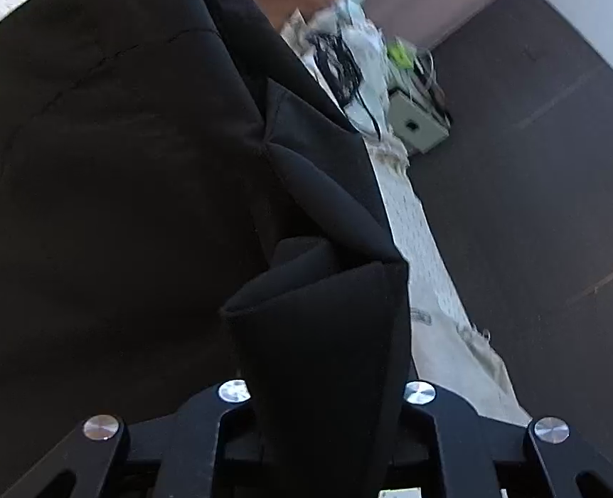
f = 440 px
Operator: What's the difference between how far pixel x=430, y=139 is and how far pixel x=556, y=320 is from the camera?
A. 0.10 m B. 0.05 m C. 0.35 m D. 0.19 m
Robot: C
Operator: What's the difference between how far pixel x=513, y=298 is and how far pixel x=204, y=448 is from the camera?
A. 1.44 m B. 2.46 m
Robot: A
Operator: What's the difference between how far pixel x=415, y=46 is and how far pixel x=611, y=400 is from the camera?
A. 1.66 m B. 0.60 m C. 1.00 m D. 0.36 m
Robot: B
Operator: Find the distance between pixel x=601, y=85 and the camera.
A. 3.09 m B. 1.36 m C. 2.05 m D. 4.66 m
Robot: B
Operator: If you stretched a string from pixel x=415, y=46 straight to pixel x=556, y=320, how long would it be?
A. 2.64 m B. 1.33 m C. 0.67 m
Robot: B
